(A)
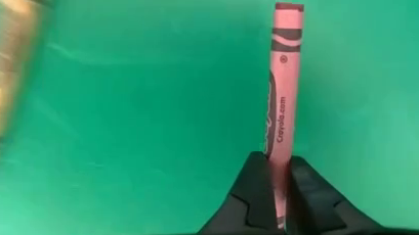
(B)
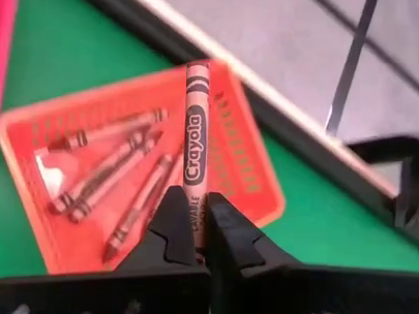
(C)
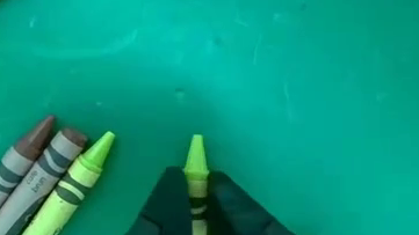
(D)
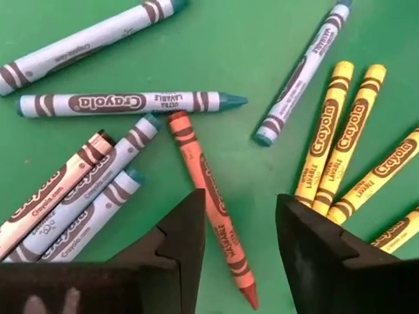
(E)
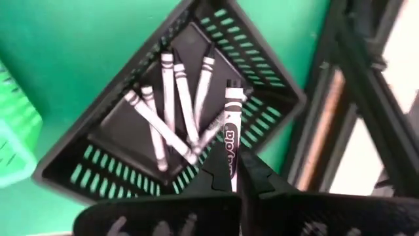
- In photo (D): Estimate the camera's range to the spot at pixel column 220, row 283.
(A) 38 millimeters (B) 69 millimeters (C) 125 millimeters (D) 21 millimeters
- (C)
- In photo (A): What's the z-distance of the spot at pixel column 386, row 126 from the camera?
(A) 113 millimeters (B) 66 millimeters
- (A)
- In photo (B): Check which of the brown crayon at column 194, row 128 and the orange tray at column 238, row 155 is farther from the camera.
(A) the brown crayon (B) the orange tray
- (B)
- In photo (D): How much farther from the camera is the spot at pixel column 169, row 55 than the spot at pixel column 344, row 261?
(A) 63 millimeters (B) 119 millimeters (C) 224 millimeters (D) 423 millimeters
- (A)
